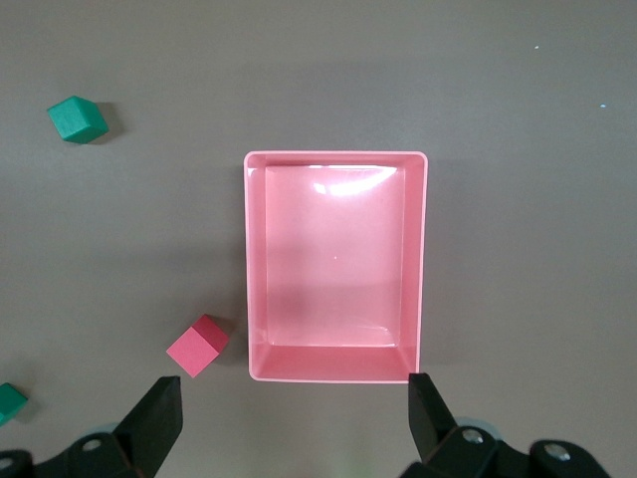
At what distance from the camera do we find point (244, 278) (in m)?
0.631

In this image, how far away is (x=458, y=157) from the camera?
0.589 m

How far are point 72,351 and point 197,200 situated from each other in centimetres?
34.8

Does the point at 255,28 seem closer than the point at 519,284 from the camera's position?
Yes

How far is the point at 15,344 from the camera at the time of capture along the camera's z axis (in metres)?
0.661

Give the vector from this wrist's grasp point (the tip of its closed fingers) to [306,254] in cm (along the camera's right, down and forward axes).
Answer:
(-1.3, -3.8, 45.5)

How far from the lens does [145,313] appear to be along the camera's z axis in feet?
2.117

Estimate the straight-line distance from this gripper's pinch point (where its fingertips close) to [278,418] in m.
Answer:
0.563

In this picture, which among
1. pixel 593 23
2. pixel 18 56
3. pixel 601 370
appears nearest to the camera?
pixel 593 23

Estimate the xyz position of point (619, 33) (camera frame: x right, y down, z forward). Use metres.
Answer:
(0.432, -0.300, 0.554)

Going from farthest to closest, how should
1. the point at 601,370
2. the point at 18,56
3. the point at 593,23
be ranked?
the point at 601,370 → the point at 18,56 → the point at 593,23

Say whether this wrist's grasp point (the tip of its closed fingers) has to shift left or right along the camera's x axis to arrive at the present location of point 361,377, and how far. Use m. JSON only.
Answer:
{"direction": "right", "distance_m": 0.069}

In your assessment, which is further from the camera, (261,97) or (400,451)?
(400,451)

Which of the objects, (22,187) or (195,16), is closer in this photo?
(195,16)

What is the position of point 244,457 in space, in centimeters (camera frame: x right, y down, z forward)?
(-13.6, 38.5, 67.8)

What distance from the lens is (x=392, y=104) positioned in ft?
1.905

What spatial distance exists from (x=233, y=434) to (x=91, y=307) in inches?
12.94

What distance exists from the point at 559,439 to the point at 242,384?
1.804ft

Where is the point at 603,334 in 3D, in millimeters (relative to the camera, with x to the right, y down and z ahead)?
(460, 152, 621)

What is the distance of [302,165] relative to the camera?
596 mm

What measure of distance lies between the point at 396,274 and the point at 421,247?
0.111 metres

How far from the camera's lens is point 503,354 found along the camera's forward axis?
0.632 meters

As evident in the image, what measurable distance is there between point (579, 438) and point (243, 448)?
579mm

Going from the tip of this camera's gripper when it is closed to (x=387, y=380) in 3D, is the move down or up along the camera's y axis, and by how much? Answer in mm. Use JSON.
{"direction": "down", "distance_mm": 139}

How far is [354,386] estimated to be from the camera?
65.0 cm

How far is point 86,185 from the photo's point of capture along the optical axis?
61.6 cm

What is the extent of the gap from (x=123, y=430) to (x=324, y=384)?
573 millimetres
